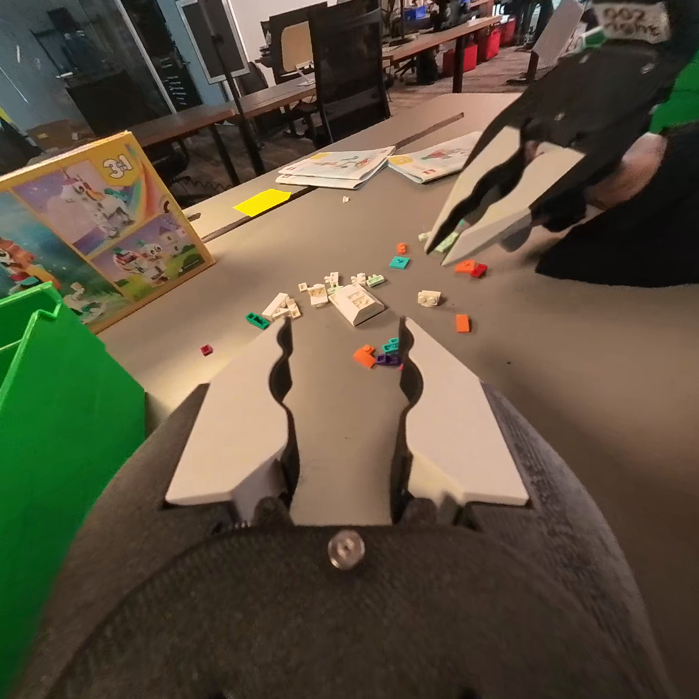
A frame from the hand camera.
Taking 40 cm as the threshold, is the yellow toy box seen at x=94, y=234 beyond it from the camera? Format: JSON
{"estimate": false}
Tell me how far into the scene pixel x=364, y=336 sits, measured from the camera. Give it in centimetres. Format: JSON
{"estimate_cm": 24.5}
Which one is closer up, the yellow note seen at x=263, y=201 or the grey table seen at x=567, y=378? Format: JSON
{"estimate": "grey table"}
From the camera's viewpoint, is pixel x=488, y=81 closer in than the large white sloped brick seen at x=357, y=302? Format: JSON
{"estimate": false}
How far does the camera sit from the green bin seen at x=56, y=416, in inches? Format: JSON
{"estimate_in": 5.6}
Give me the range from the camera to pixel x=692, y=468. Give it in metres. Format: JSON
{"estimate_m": 0.144}
